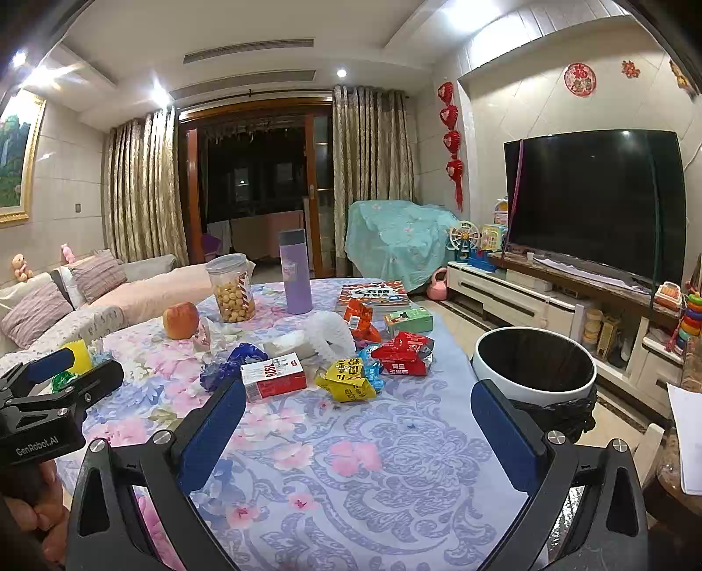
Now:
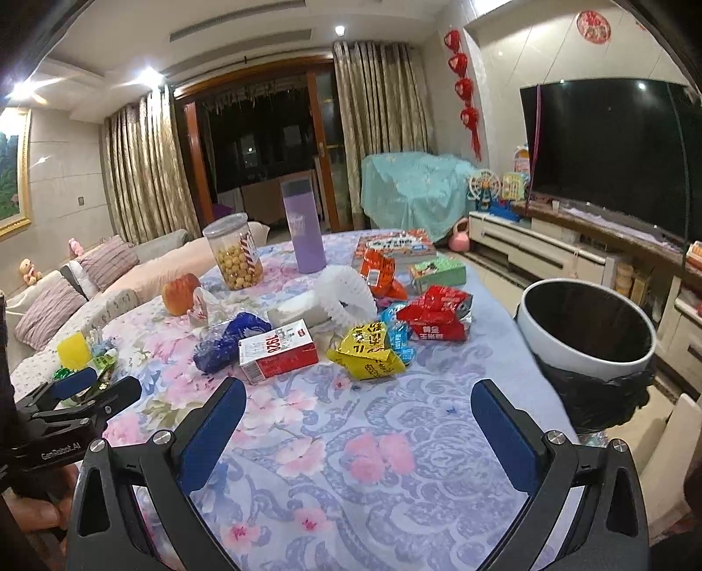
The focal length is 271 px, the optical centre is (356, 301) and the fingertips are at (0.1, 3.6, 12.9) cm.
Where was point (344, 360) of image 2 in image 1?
[329, 385]
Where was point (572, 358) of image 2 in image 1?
[515, 390]
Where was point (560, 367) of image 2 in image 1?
[503, 397]
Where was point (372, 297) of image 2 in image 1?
[352, 338]
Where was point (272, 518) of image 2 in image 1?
[270, 500]
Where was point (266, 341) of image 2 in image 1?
[264, 368]
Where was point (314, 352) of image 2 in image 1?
[303, 379]
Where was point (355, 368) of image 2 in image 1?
[337, 392]
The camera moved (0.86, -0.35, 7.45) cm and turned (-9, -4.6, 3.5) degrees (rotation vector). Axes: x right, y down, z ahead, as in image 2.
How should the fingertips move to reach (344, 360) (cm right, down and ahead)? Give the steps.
Same point in image 1: (329, 385)
Lens distortion: too large to triangulate
Estimated depth ≈ 24.6 cm
Right of the camera = (x - centre x) * depth / focal length = (344 - 356) * 24.6 / 271 = -1.1 cm
Down from the camera = (y - centre y) * depth / focal length = (360 - 301) * 24.6 / 271 = 5.4 cm
Offset = (right, down, depth) - fingertips = (-1.1, 5.4, 24.6) - (0.1, 3.6, 12.9) = (-1.2, 1.8, 11.7) cm
Between the fingers? no
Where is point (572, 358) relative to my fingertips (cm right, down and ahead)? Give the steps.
Same point in image 1: (515, 390)
Lens distortion: too large to triangulate
Estimated depth ≈ 18.2 cm
Right of the camera ≈ 19.4 cm
Down from the camera ≈ 5.1 cm
Offset = (right, down, depth) - fingertips = (19.4, 5.1, 18.2) - (0.1, 3.6, 12.9) = (19.3, 1.5, 5.3) cm
Between the fingers? no
